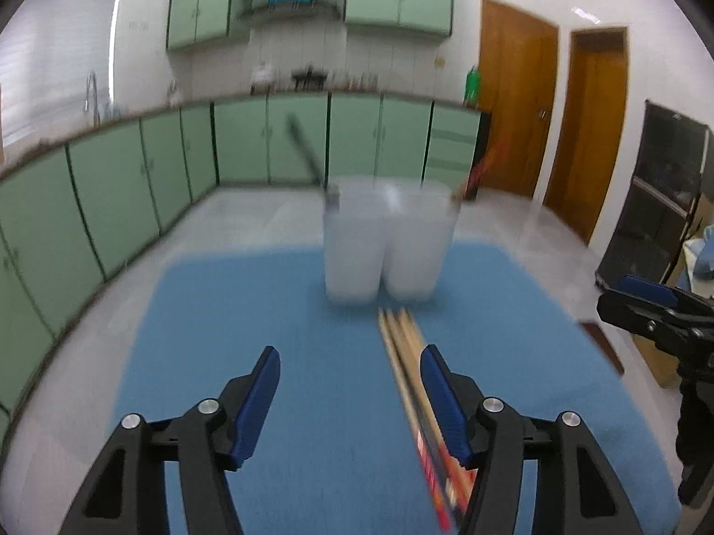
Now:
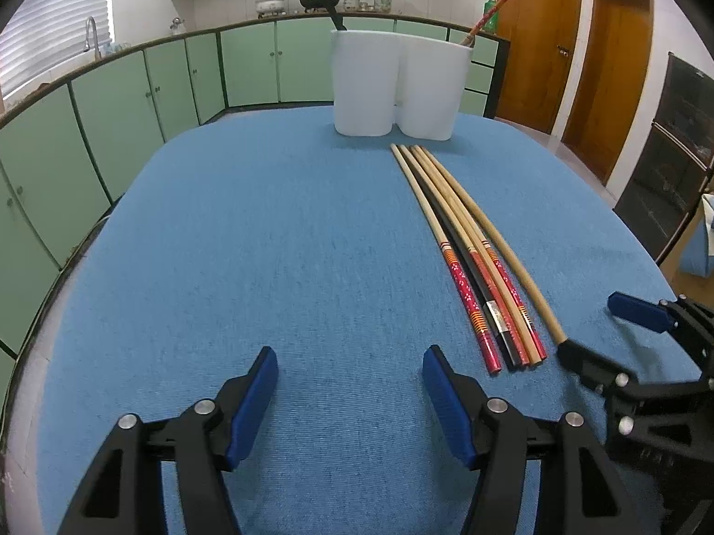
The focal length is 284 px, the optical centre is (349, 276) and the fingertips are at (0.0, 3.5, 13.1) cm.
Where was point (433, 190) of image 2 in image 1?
[413, 375]
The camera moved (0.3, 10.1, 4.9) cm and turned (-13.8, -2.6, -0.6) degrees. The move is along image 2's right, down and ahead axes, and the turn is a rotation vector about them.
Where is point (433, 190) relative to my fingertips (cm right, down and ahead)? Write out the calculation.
In image 1: (413, 375)
Lens distortion: too large to triangulate
Depth by eye ≈ 21.4 cm
Right of the camera ≈ 6.7 cm
Down from the camera ≈ -6.9 cm
From the fingertips = (right, down, depth) - fingertips = (6.7, -6.9, 21.4) - (0.0, 3.5, 13.1) = (6.7, -10.4, 8.3) cm
Between the fingers? no
